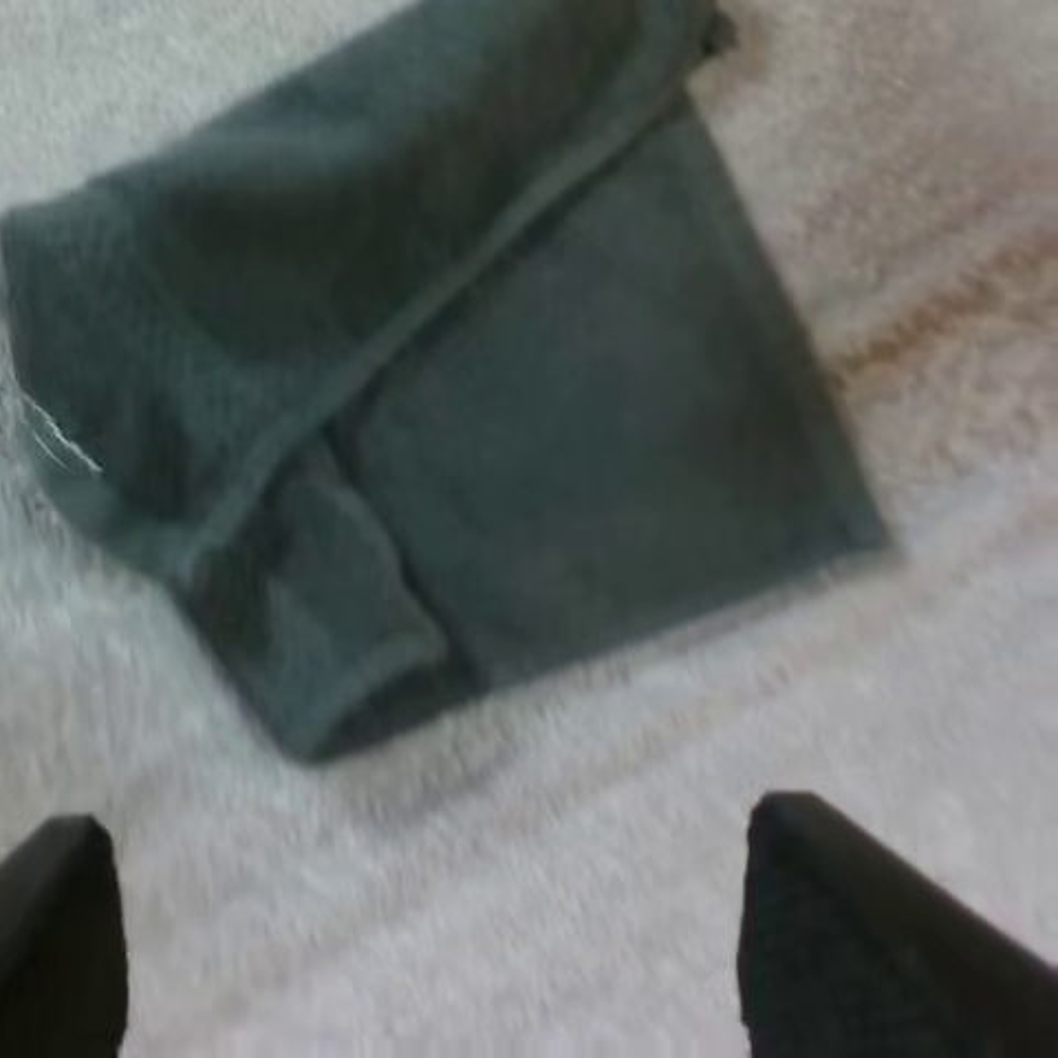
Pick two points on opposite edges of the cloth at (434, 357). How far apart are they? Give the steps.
Actual size ~ 22.4 cm
Opposite edges: (59, 504), (751, 234)
Size in pixels = sqrt((751 - 59)**2 + (504 - 234)**2) = 743 px
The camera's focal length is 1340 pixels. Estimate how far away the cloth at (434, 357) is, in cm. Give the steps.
Depth = focal length * actual size / size in pixels = 1340 * 22.4 / 743 = 40.4 cm
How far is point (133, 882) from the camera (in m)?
0.35
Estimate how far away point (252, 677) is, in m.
0.36
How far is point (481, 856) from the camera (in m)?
0.36
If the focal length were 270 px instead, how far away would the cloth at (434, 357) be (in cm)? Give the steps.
Depth = focal length * actual size / size in pixels = 270 * 22.4 / 743 = 8.1 cm
